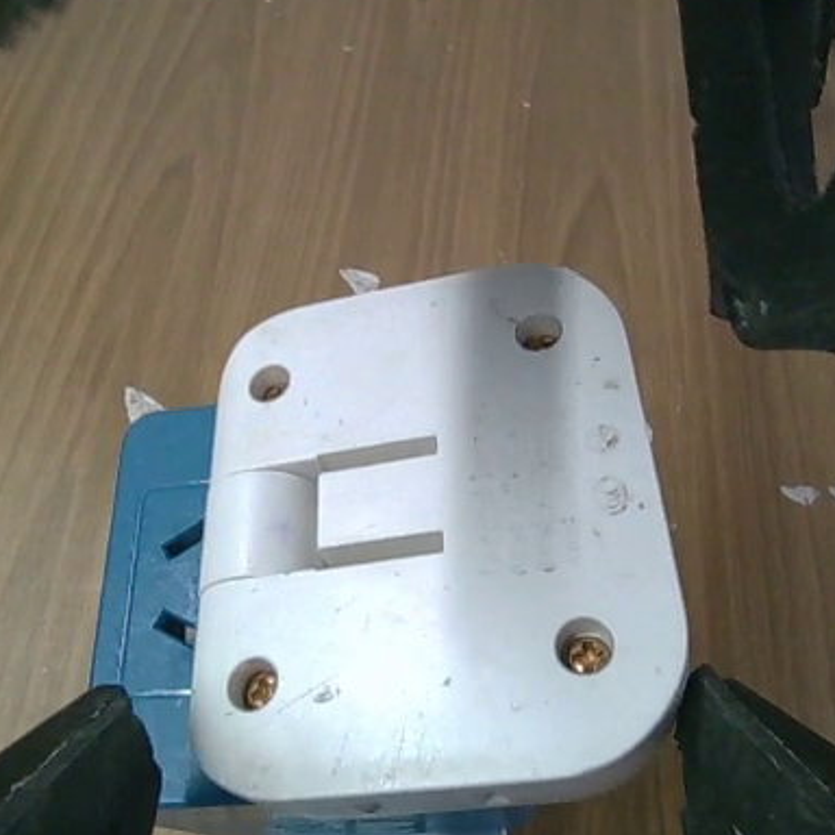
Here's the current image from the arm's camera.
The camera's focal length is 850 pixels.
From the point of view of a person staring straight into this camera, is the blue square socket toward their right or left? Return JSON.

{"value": "right"}

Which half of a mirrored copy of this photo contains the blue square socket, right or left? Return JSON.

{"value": "right"}

